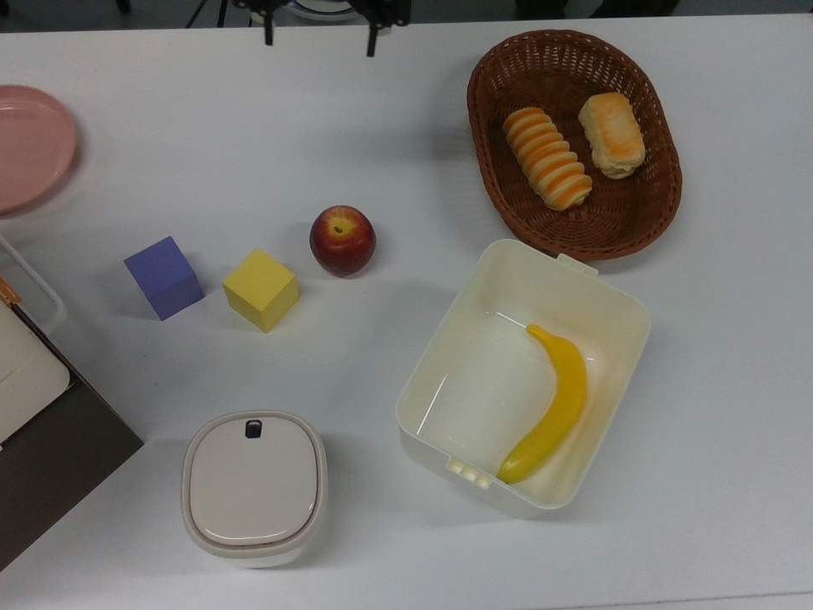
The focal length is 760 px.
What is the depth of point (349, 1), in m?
0.624
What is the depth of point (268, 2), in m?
0.634
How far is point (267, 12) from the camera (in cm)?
64.4
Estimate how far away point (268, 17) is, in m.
0.652
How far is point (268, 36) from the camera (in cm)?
67.3
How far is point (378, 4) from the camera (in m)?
0.655
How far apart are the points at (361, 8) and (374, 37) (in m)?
0.046
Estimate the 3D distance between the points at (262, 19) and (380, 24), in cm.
10.2
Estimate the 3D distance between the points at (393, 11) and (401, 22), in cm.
1.4
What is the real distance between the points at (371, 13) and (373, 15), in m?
0.003
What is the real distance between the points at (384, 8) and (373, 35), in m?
0.024
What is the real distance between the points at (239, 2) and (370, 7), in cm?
11.0
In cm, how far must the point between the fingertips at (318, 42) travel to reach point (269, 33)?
4.7
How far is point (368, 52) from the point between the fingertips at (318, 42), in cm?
4.8
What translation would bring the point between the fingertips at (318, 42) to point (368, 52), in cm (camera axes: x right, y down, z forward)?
4.6, 1.1, -0.6
